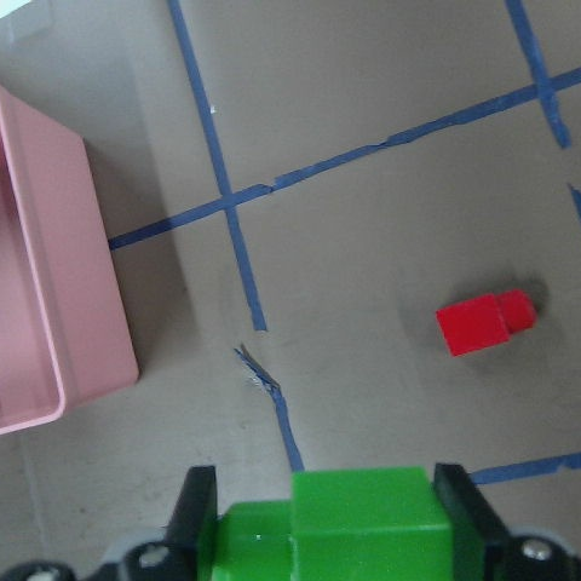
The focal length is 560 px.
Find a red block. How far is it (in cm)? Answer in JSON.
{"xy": [478, 323], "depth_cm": 34.7}
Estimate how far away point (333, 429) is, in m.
0.409
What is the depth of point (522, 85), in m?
0.369
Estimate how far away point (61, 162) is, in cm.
43.4
